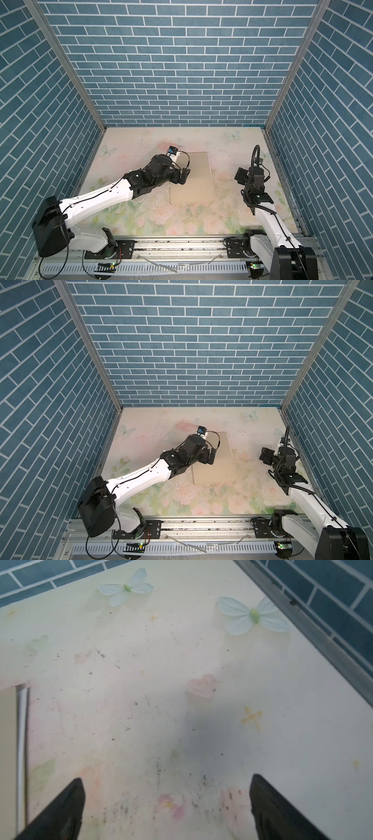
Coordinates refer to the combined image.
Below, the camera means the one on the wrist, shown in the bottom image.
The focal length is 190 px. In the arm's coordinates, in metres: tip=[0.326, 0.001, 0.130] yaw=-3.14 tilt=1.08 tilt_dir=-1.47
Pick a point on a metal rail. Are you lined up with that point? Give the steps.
Metal rail: pixel (332, 649)
Going straight down, the gripper lands at: (182, 801)
Offset right in the picture ≈ 0.234 m
Offset up in the picture ≈ 0.184 m
Picture right, in the arm's axes = (cos(yaw), sin(yaw)) = (cos(-3.14), sin(-3.14)) = (-1.000, -0.002)
Picture up, in the arm's axes = (-sin(yaw), cos(yaw)) = (0.002, -1.000)
Move = offset right × picture right + offset up × picture up = 0.234 × (-1.000, -0.002) + 0.184 × (0.002, -1.000) = (-0.234, -0.184) m
New position = tip + move = (0.326, 0.001) + (-0.234, -0.184) = (0.092, -0.183) m
Distance to move = √((-0.234)² + (-0.184)²) = 0.298 m
Lined up (within 0.02 m)? 0.298 ≥ 0.02, so no
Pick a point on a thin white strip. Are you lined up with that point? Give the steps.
Thin white strip: pixel (21, 733)
Going straight down, the gripper lands at: (182, 801)
Offset right in the picture ≈ -0.207 m
Offset up in the picture ≈ 0.073 m
Picture right, in the arm's axes = (cos(yaw), sin(yaw)) = (cos(-3.14), sin(-3.14)) = (-1.000, -0.002)
Picture up, in the arm's axes = (-sin(yaw), cos(yaw)) = (0.002, -1.000)
Move = offset right × picture right + offset up × picture up = -0.207 × (-1.000, -0.002) + 0.073 × (0.002, -1.000) = (0.207, -0.073) m
New position = tip + move = (0.326, 0.001) + (0.207, -0.073) = (0.533, -0.072) m
Distance to move = √(0.207² + (-0.073)²) = 0.219 m
Lined up (within 0.02 m)? 0.219 ≥ 0.02, so no
